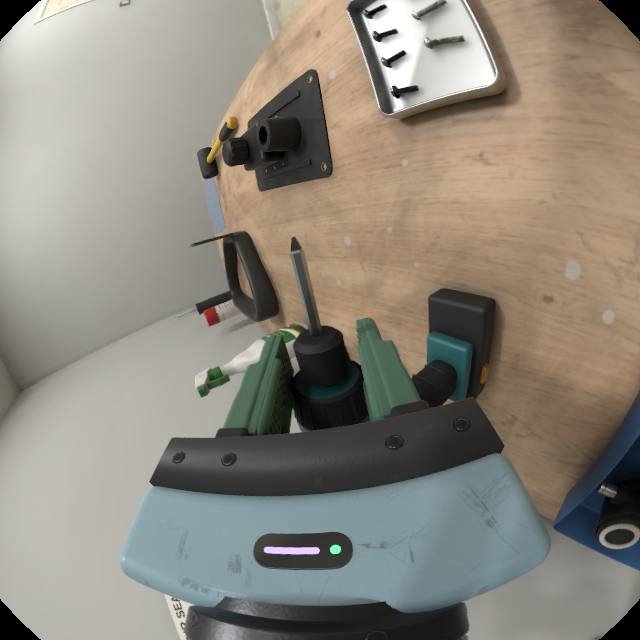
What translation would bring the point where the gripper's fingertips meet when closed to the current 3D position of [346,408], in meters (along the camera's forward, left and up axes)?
(-0.030, -0.011, -0.028)

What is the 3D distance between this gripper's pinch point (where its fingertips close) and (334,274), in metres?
0.257

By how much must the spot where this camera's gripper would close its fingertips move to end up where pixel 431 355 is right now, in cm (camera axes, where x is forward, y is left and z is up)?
(7.4, -10.4, -1.7)

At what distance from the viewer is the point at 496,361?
208 mm

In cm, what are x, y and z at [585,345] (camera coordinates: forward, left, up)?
(12.3, -20.9, -2.0)

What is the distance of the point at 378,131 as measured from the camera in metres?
0.212

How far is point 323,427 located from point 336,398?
0.019 m

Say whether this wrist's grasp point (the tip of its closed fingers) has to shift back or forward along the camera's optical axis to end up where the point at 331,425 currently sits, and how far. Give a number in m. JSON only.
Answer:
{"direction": "back", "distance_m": 0.029}

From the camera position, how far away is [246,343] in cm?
83.7

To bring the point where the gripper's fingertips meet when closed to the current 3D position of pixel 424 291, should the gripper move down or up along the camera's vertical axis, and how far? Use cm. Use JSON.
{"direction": "up", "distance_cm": 4.7}

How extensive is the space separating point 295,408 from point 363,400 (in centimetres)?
3.8

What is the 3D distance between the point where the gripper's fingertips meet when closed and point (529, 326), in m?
0.177

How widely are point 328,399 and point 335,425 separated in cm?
1.6

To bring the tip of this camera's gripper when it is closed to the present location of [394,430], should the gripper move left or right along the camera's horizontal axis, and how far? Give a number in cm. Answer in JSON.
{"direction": "right", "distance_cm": 1.7}

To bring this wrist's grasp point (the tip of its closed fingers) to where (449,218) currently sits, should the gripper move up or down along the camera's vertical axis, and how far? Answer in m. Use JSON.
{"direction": "up", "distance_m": 0.108}

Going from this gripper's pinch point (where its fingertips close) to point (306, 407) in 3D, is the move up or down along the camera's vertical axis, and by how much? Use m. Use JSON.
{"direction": "down", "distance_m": 0.028}

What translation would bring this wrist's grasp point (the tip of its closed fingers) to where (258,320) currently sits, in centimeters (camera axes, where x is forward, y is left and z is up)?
(49.5, 16.1, 1.5)

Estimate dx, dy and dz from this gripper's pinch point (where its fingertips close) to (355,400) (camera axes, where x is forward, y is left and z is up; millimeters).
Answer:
(-28, -16, -24)

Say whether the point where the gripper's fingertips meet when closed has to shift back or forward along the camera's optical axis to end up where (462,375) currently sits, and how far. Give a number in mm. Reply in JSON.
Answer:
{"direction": "forward", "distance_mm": 48}

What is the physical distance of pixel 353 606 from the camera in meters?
0.021
